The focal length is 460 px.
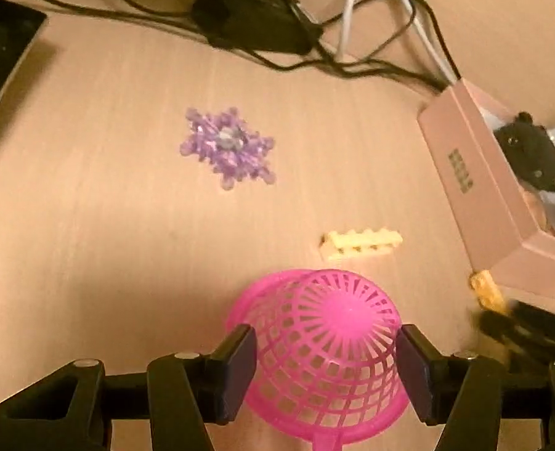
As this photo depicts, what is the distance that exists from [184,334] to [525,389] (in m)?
0.154

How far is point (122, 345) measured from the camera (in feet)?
0.606

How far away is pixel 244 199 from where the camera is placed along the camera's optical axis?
27.3 cm

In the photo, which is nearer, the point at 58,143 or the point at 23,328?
the point at 23,328

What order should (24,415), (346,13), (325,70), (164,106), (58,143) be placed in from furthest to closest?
(325,70) → (346,13) → (164,106) → (58,143) → (24,415)

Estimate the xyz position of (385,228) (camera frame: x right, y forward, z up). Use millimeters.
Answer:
(73, 308, -2)

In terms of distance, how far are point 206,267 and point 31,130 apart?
0.120 metres

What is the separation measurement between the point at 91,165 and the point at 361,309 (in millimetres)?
158

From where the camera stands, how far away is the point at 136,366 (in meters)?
0.183

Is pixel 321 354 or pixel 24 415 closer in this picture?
pixel 24 415

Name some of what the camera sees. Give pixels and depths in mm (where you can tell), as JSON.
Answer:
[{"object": "bench", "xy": [76, 249], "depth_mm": 199}, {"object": "pink mesh basket", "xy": [323, 347]}]

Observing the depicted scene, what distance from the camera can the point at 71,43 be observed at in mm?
271

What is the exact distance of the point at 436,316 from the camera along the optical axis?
0.300m

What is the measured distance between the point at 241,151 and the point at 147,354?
0.148 metres

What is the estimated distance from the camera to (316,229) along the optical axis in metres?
0.290

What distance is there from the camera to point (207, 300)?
0.220 m

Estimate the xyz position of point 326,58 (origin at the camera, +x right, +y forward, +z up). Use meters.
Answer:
(0.042, 0.400, 0.150)

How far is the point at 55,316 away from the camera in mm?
176
